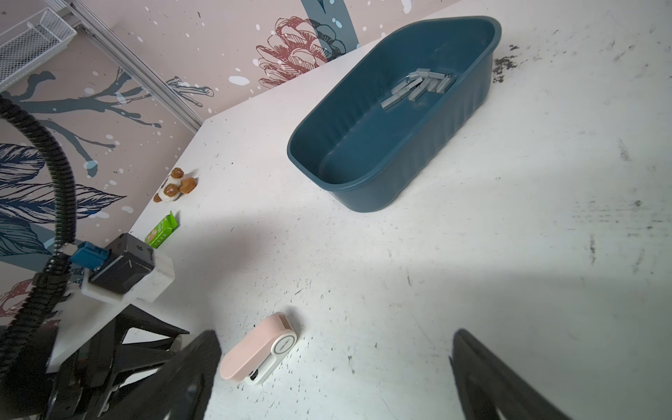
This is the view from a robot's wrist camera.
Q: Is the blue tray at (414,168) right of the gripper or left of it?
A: right
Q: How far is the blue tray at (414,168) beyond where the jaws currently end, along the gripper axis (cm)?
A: ~17.5 cm
